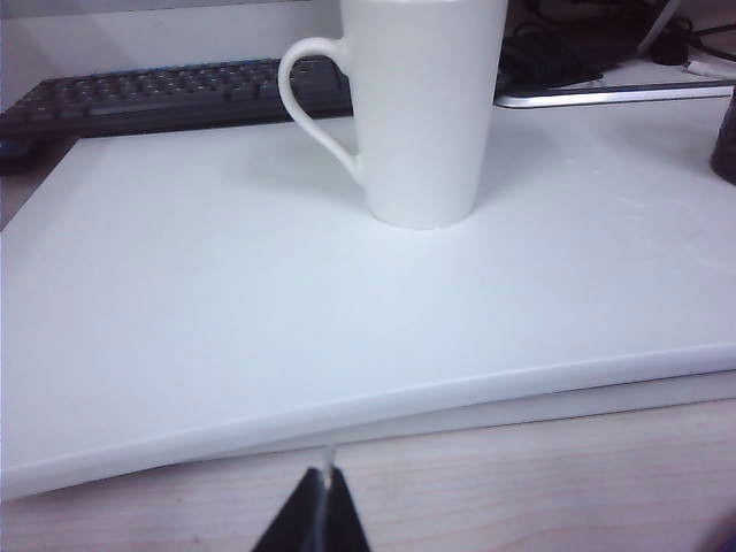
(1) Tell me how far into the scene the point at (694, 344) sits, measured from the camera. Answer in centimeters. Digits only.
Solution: 22.9
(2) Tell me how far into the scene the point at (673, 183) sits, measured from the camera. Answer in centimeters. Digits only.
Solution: 34.5
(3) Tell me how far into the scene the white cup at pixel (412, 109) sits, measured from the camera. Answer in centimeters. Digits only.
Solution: 26.5
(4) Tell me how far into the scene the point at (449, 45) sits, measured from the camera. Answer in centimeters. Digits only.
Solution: 24.4
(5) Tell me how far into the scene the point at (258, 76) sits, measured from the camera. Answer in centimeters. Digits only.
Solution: 48.6
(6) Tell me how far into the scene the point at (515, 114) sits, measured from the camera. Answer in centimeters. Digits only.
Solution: 45.7
